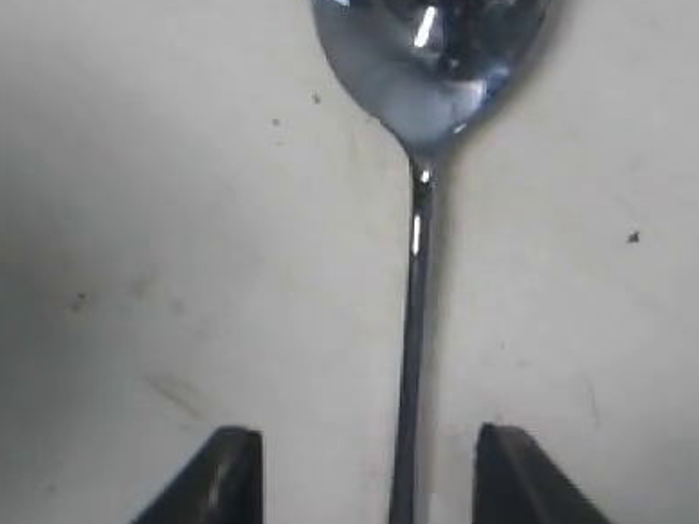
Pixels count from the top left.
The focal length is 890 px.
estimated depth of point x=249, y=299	0.166 m.
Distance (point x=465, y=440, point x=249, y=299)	0.055 m.
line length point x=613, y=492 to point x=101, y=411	0.108 m.
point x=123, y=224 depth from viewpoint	0.159 m.
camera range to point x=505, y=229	0.164 m.
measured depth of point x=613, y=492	0.191 m.
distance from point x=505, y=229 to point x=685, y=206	0.034 m.
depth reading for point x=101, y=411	0.174 m.
